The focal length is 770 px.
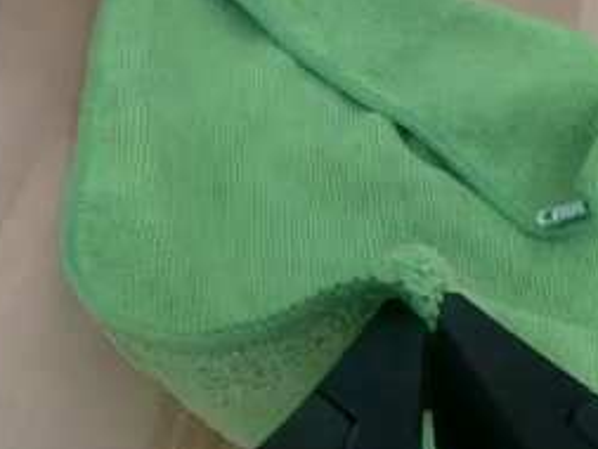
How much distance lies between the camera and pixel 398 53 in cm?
28.7

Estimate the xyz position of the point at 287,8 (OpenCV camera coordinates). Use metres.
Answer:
(-0.004, -0.083, 0.289)

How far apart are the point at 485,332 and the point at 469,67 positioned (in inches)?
8.23

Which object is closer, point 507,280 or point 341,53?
point 507,280

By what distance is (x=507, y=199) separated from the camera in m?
0.255

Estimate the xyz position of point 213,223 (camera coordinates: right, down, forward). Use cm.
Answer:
(-2.7, -0.1, 24.9)

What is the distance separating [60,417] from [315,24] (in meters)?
0.164

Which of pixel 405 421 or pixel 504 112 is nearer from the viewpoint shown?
pixel 405 421

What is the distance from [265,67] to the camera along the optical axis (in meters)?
0.282

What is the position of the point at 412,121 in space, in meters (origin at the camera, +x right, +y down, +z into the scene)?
(0.041, -0.037, 0.269)

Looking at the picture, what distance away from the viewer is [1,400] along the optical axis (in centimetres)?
22.6

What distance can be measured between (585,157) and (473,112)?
0.042 meters

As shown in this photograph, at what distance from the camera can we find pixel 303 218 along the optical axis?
25.2cm

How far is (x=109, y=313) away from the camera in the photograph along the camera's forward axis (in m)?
0.221

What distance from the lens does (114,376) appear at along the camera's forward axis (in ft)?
0.761

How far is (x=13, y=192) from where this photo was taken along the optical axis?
0.852ft

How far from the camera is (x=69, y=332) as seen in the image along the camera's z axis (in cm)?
23.8

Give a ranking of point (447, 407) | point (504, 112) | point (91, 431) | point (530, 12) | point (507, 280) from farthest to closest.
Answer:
point (530, 12)
point (504, 112)
point (507, 280)
point (91, 431)
point (447, 407)

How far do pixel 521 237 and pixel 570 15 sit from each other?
0.417 ft

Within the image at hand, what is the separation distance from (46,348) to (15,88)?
101 mm

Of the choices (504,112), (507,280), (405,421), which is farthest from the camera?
(504,112)

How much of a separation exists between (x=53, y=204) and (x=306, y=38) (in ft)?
0.354

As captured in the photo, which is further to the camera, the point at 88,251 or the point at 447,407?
the point at 88,251
